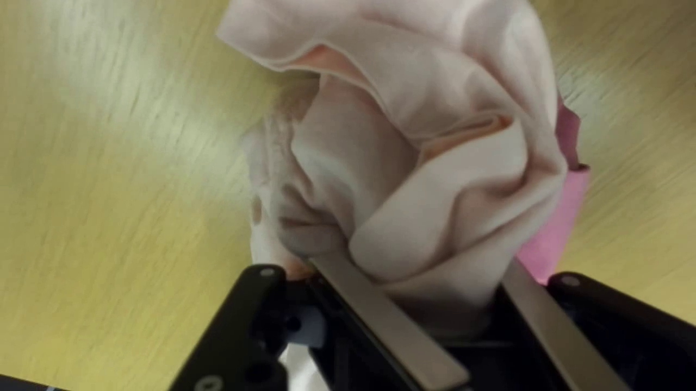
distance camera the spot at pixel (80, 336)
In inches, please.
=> 11.2 in
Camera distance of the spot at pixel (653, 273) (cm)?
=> 24.0 cm
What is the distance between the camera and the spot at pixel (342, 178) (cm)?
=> 12.9 cm
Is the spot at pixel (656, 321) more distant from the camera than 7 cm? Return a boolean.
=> True
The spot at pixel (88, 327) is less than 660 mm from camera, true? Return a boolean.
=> True
